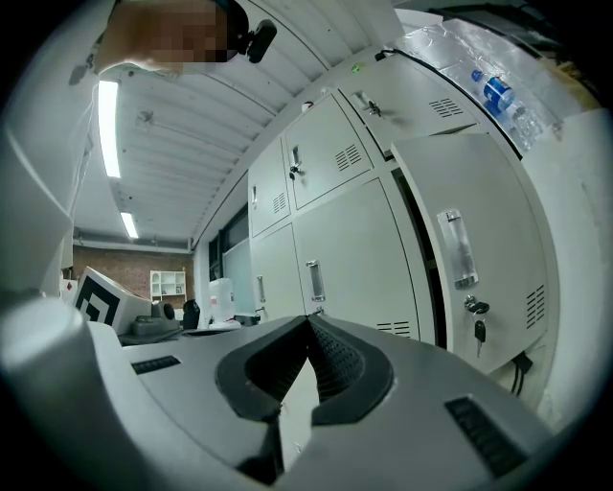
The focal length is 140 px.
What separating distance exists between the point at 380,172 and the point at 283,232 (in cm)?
34.3

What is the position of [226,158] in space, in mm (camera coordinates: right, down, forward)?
(-1103, -1176, 1645)

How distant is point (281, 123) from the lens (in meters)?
1.252

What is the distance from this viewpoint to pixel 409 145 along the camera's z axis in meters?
0.186

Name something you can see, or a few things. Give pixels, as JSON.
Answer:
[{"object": "door", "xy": [479, 240]}]

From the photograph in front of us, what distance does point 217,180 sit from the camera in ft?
6.478

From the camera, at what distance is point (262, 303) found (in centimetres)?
54.0

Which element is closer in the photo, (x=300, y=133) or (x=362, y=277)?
(x=362, y=277)

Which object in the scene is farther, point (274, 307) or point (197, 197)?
point (197, 197)

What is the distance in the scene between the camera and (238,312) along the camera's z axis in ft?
7.727

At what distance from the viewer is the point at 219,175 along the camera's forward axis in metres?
1.883

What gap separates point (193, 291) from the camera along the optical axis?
3366mm

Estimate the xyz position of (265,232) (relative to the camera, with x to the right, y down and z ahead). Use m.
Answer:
(-0.168, -0.051, 0.563)

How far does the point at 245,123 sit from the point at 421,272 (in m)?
1.967

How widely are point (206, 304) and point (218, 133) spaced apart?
11.878ft

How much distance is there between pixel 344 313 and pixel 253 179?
727 mm

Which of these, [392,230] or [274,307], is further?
[274,307]

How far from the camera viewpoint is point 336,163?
1.218ft
